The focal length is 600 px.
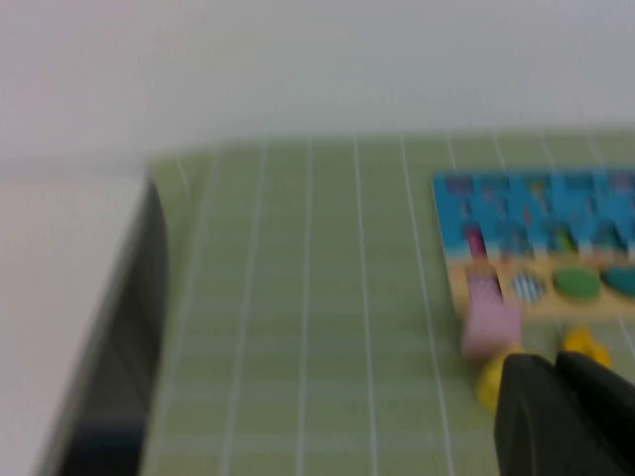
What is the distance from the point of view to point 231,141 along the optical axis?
665 millimetres

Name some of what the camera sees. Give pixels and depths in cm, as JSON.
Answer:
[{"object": "pink cube", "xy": [488, 328], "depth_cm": 41.8}]

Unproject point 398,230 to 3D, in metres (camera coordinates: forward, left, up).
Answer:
(0.546, -0.071, 0.012)

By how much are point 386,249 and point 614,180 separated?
23.7cm

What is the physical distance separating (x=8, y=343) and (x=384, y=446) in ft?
1.057

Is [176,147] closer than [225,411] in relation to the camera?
No

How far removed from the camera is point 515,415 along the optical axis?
106 millimetres

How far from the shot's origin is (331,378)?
0.435 m

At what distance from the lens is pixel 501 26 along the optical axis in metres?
0.577

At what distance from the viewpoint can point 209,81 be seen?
0.616m

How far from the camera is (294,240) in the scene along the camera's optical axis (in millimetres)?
540

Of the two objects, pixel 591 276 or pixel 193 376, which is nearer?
pixel 193 376

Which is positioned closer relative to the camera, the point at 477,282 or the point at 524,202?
the point at 477,282

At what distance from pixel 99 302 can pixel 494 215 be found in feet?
1.188

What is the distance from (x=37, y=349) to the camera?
19.61 inches

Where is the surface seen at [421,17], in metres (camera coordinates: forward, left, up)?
(0.569, -0.095, 0.212)

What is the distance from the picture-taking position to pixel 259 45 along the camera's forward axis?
58.6 centimetres

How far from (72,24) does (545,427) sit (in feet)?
1.964
